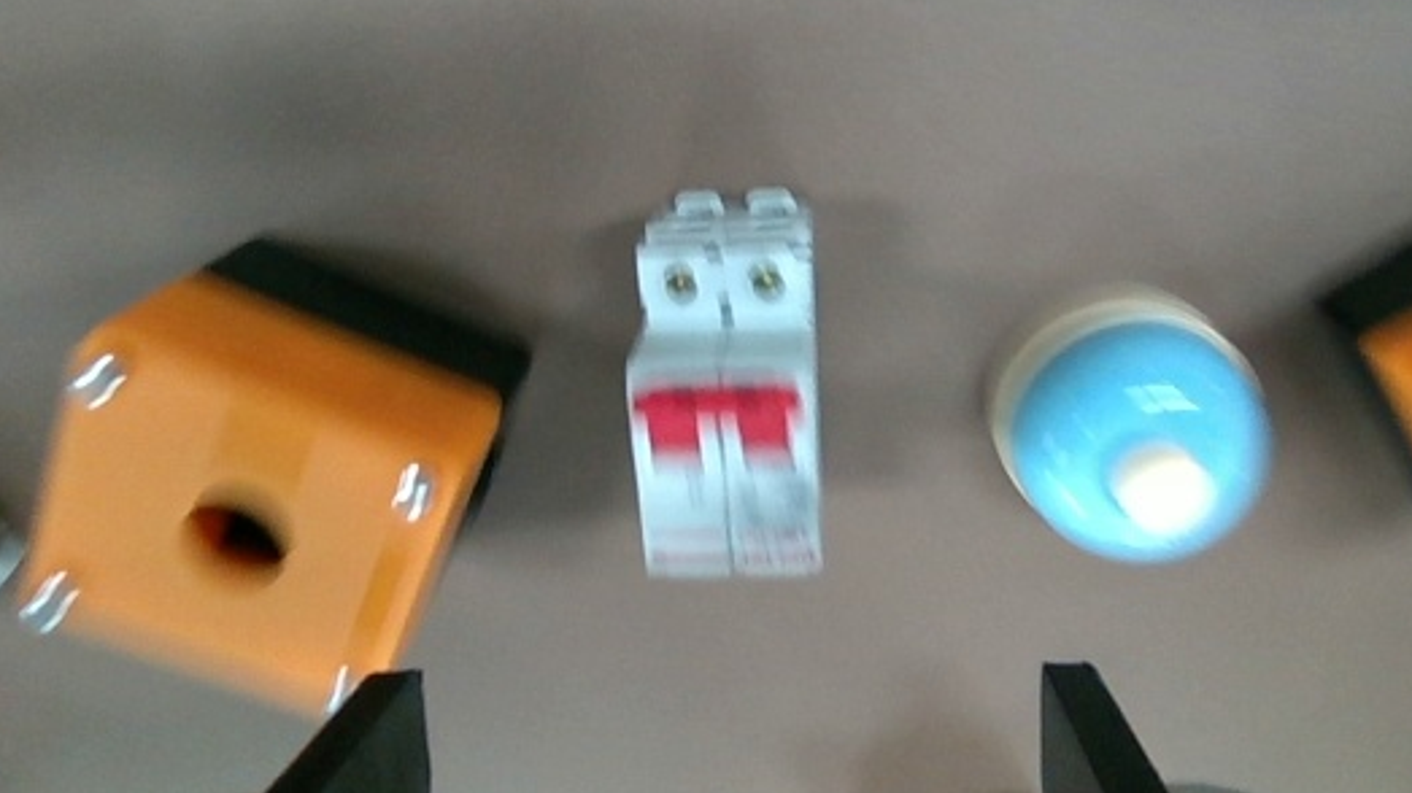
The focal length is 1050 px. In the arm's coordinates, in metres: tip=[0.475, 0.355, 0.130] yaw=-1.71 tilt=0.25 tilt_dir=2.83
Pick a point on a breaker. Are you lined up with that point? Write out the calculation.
Breaker: at (727, 422)
Where the gripper would land: (756, 520)
Gap right in the image ≈ -0.005 m
Gap up in the image ≈ 0.023 m
Image right, in the arm's axes = (cos(yaw), sin(yaw)) = (cos(-1.71), sin(-1.71)) = (-0.139, -0.990)
Image up, in the arm's axes = (-sin(yaw), cos(yaw)) = (0.990, -0.139)
Move = gap right * image right + gap up * image up = -0.005 * (-0.139, -0.990) + 0.023 * (0.990, -0.139) = (0.023, 0.002) m
New position = tip + move = (0.475, 0.355) + (0.023, 0.002) = (0.498, 0.357) m
Length of the move = sqrt(0.023^2 + 0.002^2) = 0.023 m
Lined up (within 0.02 m)? 0.023 >= 0.02, so no
